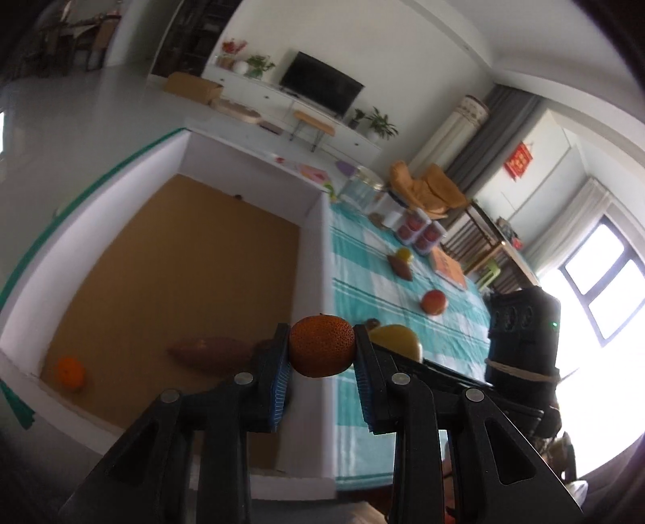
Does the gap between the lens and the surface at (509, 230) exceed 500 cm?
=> no
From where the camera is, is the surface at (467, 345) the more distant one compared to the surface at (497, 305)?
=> yes
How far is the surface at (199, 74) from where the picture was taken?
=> 197 cm, roughly.
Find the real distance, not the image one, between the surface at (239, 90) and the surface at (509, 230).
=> My estimate is 335 cm.
